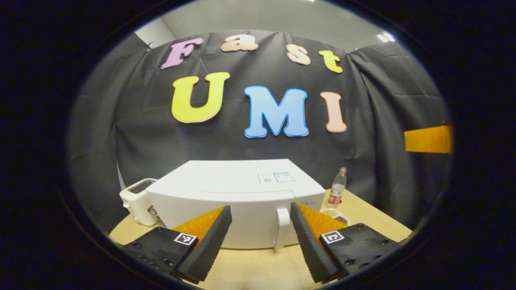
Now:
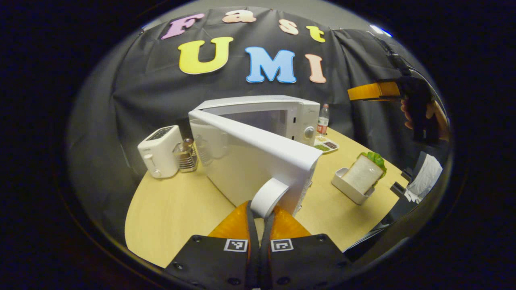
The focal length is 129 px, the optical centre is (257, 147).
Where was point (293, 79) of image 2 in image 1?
[305, 131]
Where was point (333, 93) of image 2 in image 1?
[356, 143]
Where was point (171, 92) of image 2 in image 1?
[163, 140]
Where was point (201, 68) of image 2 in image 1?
[192, 115]
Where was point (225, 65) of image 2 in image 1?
[220, 113]
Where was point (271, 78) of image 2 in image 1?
[276, 131]
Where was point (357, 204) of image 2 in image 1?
out of view
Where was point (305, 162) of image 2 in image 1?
out of view
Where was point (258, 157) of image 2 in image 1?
out of view
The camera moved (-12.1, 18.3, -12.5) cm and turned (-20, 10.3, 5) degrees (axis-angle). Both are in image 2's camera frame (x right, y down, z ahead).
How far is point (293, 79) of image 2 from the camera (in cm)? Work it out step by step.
In image 1: (305, 131)
Lens distortion: too large to triangulate
Depth by eye ≈ 75.3 cm
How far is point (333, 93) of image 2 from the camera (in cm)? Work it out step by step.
In image 1: (356, 143)
Lens distortion: too large to triangulate
Depth by eye ≈ 85.8 cm
